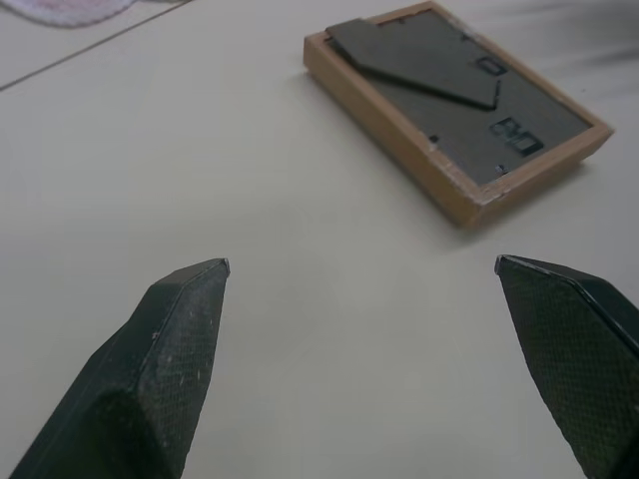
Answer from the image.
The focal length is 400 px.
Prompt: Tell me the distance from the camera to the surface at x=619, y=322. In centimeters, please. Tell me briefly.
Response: Approximately 6.3 cm.

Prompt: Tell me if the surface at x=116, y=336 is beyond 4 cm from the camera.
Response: yes

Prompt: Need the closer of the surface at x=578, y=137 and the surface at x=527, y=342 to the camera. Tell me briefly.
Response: Looks like the surface at x=527, y=342.

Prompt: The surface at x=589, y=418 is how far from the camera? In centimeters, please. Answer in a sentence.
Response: It's about 6.8 cm away.

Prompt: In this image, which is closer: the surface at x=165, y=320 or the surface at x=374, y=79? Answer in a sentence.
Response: The surface at x=165, y=320 is the nearer one.

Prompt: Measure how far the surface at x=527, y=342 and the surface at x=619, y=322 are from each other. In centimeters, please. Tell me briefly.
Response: roughly 2.6 cm

